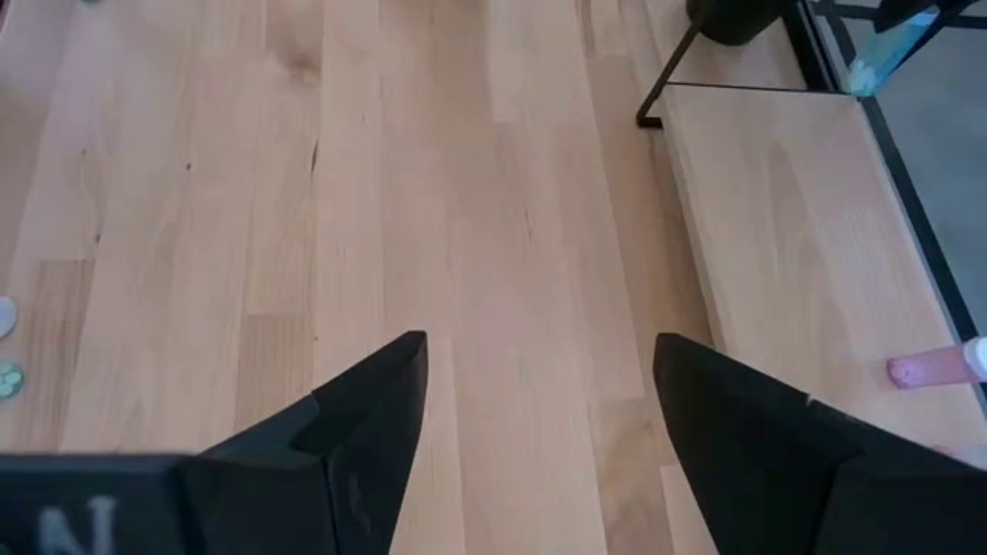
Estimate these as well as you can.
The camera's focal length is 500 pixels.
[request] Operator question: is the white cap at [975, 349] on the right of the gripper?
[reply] yes
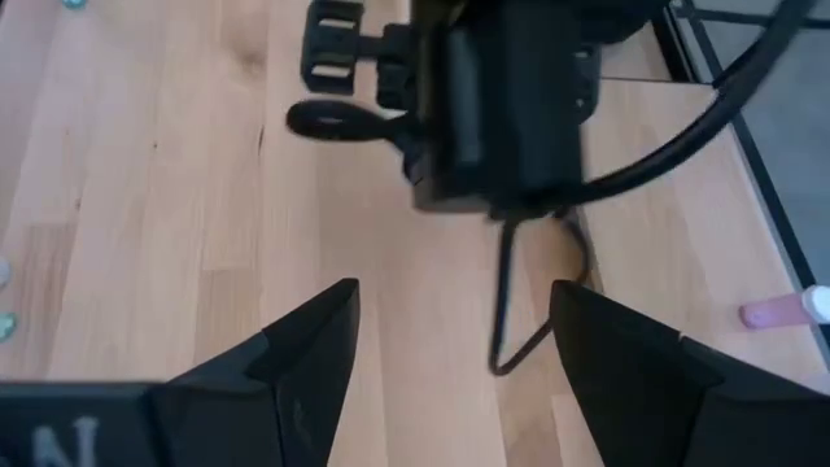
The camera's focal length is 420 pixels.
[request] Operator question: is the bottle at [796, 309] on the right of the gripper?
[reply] yes
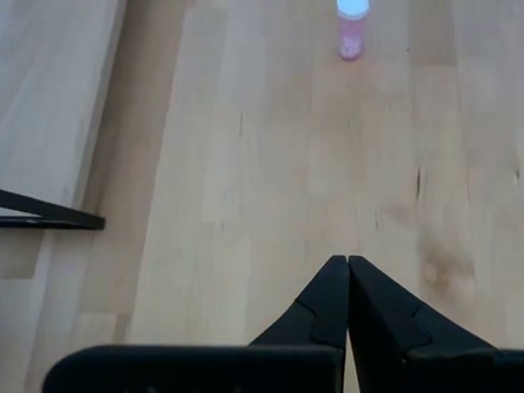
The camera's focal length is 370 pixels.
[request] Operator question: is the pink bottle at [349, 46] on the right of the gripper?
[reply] yes
